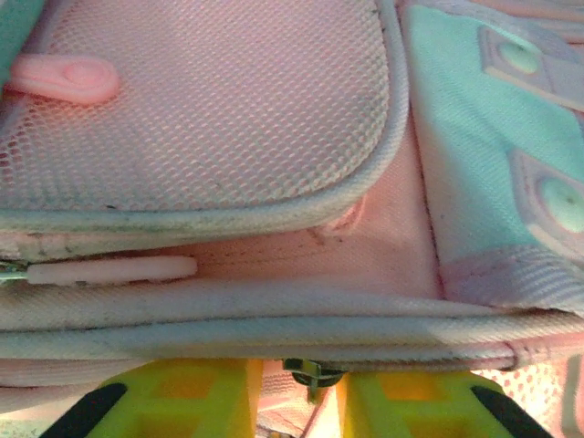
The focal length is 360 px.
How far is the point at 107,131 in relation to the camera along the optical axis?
0.221 ft

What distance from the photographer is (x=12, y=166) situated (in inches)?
2.44

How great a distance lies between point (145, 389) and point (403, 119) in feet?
0.242

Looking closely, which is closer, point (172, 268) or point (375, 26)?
point (172, 268)

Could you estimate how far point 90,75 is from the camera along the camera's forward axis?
69 mm

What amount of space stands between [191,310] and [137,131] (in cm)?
3.5

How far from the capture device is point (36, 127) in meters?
0.066

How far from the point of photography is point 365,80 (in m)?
0.079

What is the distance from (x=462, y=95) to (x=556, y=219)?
0.038 metres

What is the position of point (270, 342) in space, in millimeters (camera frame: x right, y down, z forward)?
(-4, 21, 61)

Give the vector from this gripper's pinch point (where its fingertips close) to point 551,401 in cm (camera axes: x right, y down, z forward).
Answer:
(7.6, 2.1, 1.2)

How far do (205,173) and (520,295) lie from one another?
0.200 feet

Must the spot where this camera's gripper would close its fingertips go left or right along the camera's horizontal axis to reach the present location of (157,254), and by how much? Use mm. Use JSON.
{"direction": "left", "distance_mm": 27}

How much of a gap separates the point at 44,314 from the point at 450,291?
78mm

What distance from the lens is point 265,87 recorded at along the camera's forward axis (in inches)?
2.98

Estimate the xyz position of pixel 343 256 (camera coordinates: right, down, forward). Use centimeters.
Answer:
(1.1, 0.8, 7.3)

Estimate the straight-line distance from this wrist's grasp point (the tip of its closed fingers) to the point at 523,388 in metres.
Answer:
0.068

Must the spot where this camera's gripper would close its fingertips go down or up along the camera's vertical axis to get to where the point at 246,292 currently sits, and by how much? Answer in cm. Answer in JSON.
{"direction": "up", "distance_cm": 2.1}

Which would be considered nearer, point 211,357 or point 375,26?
point 211,357

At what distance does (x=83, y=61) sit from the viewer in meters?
0.073

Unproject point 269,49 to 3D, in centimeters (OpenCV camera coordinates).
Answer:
(-0.5, -4.0, 8.3)

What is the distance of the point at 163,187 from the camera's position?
64 mm

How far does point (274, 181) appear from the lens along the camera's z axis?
0.217 feet

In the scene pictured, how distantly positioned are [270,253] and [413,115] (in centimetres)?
4.8
